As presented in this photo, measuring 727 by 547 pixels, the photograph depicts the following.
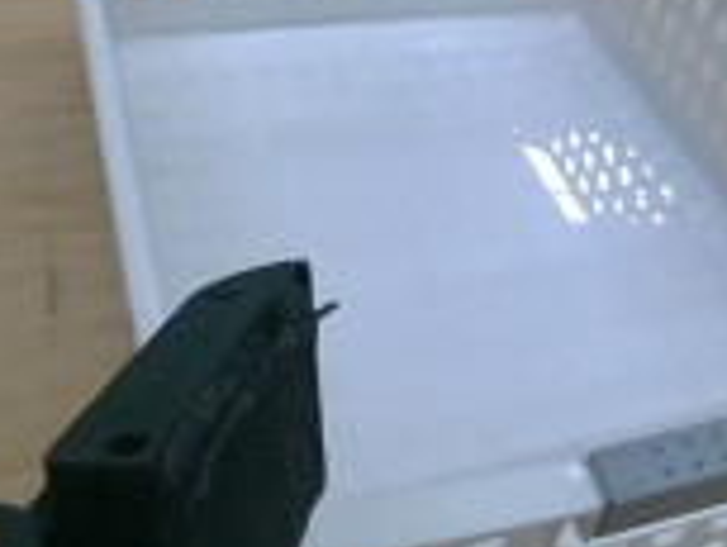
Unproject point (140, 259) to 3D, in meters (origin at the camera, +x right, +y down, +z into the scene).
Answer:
(-0.040, -0.003, 0.199)

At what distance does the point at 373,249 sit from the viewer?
32.3 centimetres

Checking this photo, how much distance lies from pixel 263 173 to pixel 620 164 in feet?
0.406

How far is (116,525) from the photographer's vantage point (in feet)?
0.229

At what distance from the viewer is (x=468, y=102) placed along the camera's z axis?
1.254 ft

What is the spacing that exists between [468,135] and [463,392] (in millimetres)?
118

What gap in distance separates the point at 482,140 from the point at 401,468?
14.4cm

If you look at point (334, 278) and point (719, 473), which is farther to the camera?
point (334, 278)

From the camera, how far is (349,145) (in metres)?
0.361

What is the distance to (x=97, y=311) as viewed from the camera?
302 mm

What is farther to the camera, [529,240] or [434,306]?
[529,240]

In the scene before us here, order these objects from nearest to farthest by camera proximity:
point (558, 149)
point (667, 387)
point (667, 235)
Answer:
point (667, 387), point (667, 235), point (558, 149)

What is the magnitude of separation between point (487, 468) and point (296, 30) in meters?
0.211

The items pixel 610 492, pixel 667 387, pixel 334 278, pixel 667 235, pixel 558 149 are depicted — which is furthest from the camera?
pixel 558 149

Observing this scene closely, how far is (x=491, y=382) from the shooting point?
0.939ft

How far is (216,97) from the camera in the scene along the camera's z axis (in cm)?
37.5

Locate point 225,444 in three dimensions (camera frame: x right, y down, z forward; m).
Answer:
(-0.009, 0.012, 0.076)

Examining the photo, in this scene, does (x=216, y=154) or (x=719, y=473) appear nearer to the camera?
(x=719, y=473)

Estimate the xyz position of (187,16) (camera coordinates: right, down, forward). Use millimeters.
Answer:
(-63, -95, 397)

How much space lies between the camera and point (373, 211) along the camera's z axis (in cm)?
33.5

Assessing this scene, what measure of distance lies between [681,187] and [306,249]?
0.134m

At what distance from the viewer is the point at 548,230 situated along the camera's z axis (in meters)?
0.333

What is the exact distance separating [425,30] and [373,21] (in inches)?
0.83
